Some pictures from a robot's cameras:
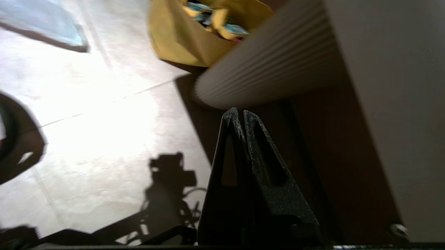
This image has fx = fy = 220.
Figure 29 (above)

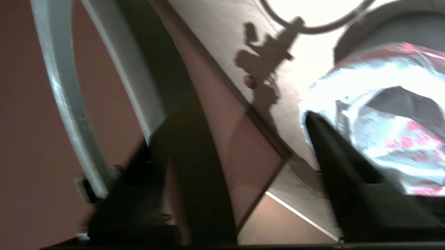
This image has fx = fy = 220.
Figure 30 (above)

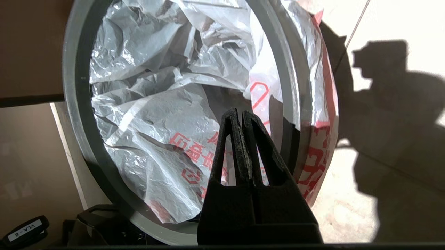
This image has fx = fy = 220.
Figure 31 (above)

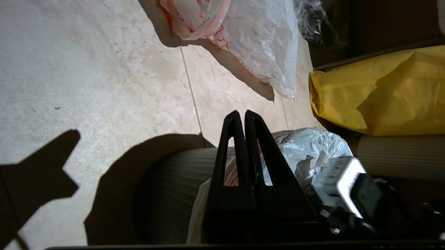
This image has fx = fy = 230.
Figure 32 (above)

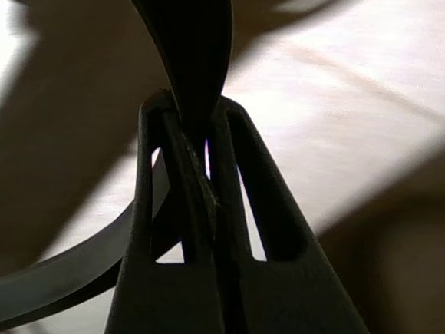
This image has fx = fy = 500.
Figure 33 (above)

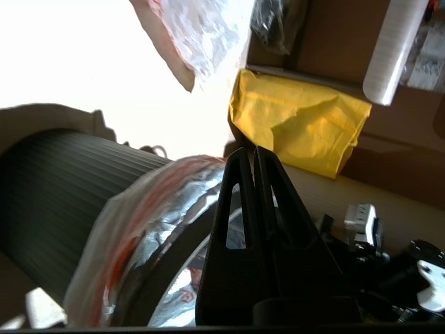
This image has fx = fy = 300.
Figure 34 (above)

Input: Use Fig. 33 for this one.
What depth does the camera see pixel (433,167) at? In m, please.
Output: 0.364
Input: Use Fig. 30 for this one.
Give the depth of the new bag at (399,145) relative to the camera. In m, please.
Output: 0.383
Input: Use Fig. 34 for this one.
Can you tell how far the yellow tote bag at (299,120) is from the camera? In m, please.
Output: 0.767
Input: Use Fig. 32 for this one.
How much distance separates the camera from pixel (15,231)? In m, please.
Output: 0.281
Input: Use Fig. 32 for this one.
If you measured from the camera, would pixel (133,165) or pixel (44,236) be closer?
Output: pixel (44,236)
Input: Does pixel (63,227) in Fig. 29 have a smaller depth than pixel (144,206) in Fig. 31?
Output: No.
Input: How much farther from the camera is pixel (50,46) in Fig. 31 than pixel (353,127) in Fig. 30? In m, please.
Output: 0.154
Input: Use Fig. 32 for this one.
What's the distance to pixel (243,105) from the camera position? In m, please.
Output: 0.539
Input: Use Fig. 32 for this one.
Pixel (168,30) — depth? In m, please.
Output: 0.411
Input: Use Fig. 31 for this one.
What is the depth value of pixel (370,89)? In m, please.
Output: 0.331
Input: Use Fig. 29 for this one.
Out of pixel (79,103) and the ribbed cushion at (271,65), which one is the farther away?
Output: pixel (79,103)
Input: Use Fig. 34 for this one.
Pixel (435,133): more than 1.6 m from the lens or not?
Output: No.
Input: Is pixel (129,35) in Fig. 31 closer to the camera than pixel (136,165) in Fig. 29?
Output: Yes.
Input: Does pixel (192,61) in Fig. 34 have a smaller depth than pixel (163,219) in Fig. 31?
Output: No.
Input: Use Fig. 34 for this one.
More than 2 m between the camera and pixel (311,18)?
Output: No.
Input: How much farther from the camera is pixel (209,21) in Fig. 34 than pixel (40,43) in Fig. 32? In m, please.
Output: 0.134
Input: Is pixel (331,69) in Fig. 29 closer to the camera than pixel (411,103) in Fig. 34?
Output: Yes.
